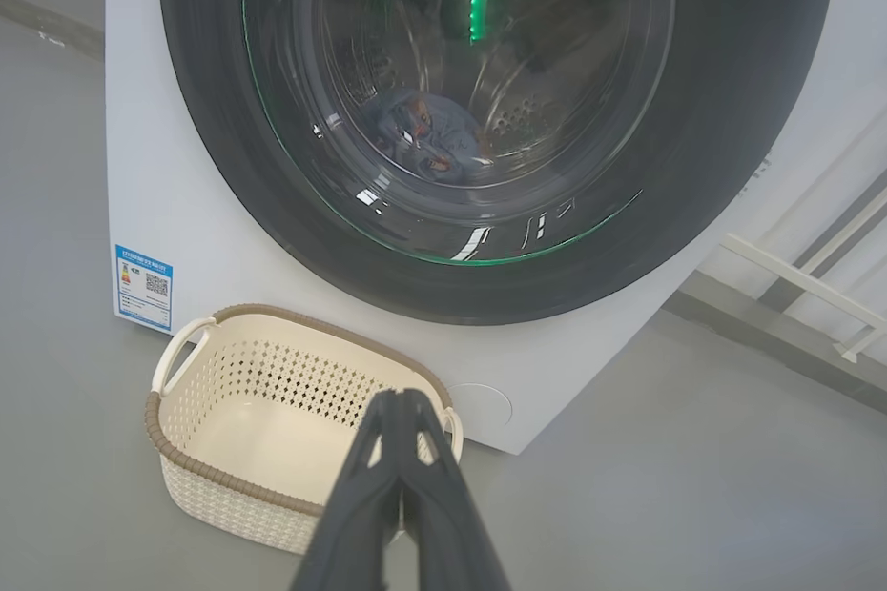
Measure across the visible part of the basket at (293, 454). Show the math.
Actual size ≈ 23.4 cm
Edges: (262, 543), (337, 328)
Apparent size = √((337 − 262)² + (543 − 328)²) = 228 px
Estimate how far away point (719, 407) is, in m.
1.041
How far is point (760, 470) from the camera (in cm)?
92.1
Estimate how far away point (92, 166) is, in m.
0.776
